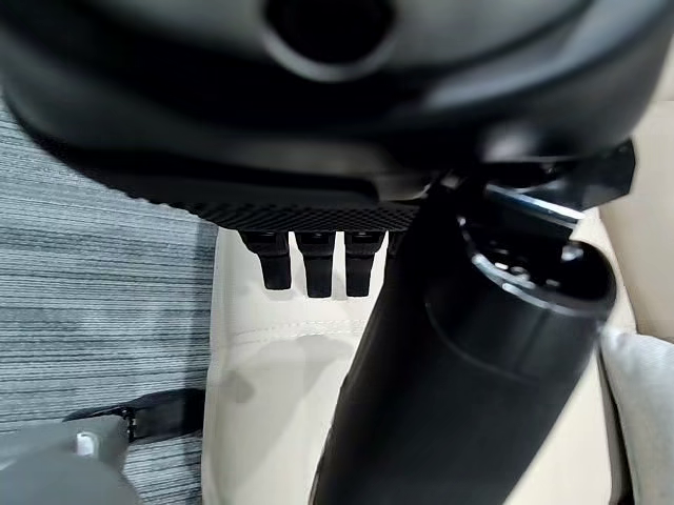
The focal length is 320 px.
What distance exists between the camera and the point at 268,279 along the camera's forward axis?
5.73 inches

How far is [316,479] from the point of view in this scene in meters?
0.119

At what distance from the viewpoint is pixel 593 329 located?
0.061 m

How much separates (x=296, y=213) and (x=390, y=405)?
0.178 ft

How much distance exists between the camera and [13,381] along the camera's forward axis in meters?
0.509

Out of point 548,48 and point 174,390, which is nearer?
point 548,48

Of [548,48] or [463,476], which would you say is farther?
[463,476]

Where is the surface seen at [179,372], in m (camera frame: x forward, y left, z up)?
(0.602, 0.326, -0.204)

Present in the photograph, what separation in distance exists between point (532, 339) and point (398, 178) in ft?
0.133

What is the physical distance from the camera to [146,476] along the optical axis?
554mm

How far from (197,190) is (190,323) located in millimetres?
640

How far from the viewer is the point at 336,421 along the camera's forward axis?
0.101 metres

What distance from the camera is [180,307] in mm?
625

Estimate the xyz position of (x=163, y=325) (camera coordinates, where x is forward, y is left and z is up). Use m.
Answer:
(0.608, 0.359, -0.116)

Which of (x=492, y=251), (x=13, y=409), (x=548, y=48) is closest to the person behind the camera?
(x=548, y=48)

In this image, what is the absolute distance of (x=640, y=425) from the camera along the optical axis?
39.8 centimetres

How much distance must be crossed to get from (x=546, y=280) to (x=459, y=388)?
0.096 feet

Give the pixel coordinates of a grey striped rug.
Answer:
(95, 263)
